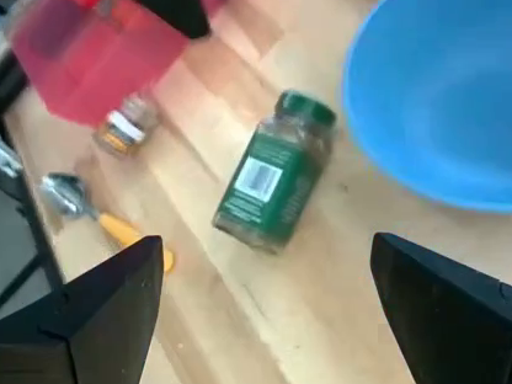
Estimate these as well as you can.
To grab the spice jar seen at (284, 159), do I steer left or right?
right
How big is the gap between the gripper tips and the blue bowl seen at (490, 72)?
roughly 220 mm
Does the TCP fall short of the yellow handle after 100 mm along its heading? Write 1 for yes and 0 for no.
1
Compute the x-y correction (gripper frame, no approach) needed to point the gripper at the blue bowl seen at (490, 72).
right 146 mm, then up 36 mm
